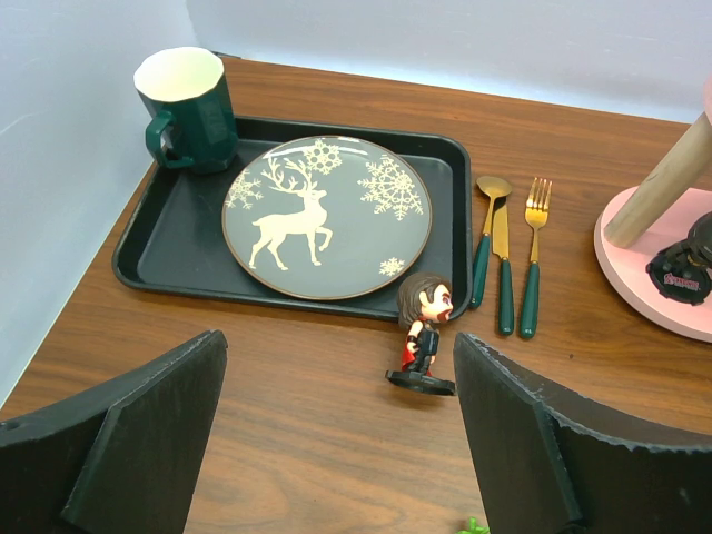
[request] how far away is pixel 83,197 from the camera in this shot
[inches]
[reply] Estimated at 18.3 in.
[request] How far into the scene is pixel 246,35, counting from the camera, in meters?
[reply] That's 0.605 m.
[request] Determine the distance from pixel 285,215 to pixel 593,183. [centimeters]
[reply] About 35.9 cm, straight-line.
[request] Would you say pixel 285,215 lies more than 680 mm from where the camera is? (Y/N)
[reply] N
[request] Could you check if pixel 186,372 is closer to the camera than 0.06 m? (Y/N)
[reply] N
